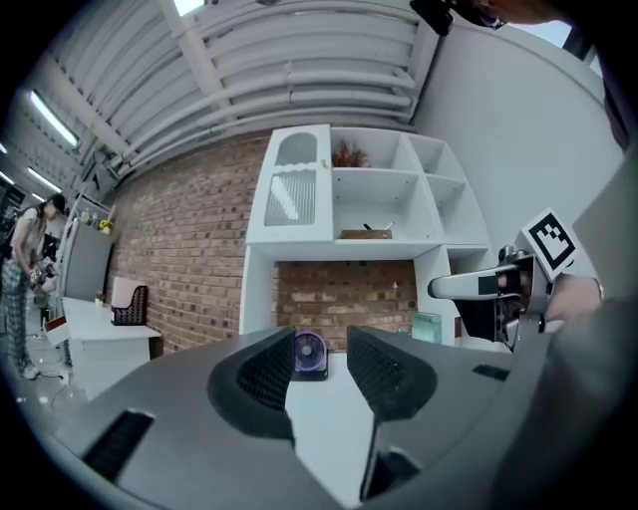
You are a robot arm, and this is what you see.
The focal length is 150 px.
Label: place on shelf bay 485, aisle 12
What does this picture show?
A gripper points at a white desk with shelves and a small purple fan, in a room with a brick wall and a person standing at the far left.

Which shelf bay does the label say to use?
Bay 485

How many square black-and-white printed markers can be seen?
There is one square marker.

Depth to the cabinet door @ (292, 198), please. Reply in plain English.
Measured from the camera, the cabinet door @ (292, 198) is 531 mm away.

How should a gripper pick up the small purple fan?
Gently by its base, avoiding the blades.

